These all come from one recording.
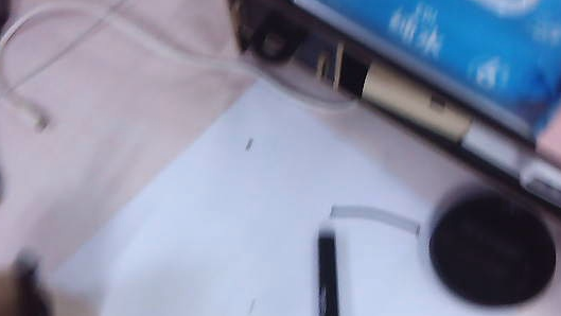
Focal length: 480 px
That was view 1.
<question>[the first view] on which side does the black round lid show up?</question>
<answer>right</answer>
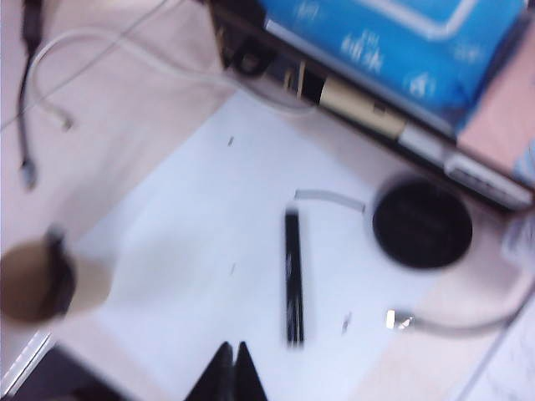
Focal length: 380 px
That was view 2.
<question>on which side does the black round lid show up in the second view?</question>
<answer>right</answer>
